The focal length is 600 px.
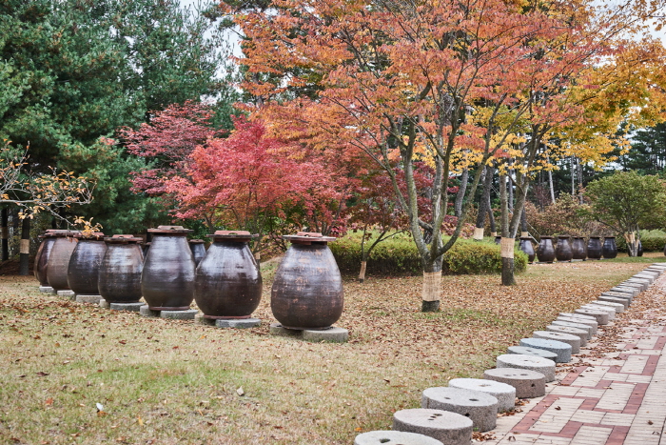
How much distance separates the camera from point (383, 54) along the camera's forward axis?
1267 centimetres

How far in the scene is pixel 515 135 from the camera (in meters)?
14.4

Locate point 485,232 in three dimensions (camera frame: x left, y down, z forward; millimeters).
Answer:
(-8321, 570, 32656)

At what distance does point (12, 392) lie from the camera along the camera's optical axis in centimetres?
445

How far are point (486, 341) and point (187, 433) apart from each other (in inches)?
196

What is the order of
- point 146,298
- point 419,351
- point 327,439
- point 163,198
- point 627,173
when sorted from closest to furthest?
point 327,439 < point 419,351 < point 146,298 < point 163,198 < point 627,173

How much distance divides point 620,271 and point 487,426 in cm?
1679

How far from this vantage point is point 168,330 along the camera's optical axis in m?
7.71

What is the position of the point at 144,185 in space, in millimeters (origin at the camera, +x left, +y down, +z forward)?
(5988, -1176, 19000)

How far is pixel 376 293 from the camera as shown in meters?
13.9

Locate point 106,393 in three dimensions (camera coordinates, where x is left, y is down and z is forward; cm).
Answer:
(172, 129, 455)

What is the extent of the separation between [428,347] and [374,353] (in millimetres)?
904

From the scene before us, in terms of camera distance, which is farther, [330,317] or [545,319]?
[545,319]

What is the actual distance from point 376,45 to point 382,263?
28.5 ft

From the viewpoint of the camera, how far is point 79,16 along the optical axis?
20.0 m

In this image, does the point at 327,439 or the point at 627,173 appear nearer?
the point at 327,439

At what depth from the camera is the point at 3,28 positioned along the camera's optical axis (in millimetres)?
17156

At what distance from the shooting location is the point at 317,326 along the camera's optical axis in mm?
7676

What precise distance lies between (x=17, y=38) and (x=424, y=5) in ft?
42.4

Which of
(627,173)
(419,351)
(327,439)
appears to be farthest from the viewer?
(627,173)

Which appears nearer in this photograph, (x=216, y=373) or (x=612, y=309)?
(x=216, y=373)

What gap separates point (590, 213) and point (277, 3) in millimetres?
21312

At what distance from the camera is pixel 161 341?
6.75 meters
